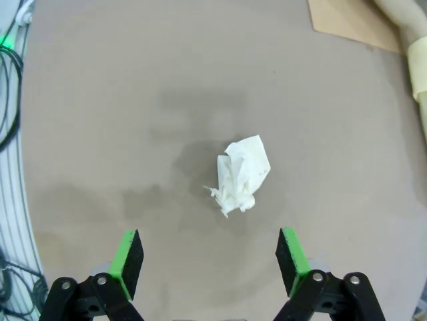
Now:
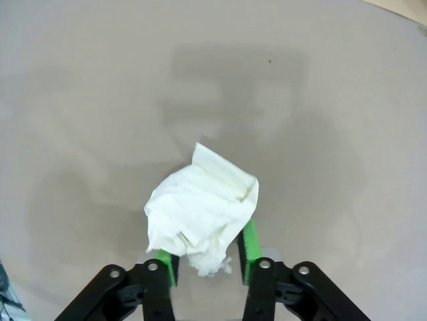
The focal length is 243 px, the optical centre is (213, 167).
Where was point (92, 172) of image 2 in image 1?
[156, 143]
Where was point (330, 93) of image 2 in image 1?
[311, 92]
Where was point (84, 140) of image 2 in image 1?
[152, 120]
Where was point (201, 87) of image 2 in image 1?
[236, 87]
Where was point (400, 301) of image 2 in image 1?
[383, 249]
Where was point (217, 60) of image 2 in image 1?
[245, 71]
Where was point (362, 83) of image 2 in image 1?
[330, 85]
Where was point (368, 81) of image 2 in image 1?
[334, 84]
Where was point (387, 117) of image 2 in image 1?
[348, 106]
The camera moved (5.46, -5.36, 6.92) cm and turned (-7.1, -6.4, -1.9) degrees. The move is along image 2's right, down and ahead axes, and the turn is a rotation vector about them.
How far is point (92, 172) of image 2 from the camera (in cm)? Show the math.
In image 1: (156, 143)
Lens distortion: too large to triangulate
Depth ≈ 14.9 cm
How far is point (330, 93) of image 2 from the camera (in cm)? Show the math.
In image 1: (311, 92)
Lens distortion: too large to triangulate
Depth ≈ 13.2 cm
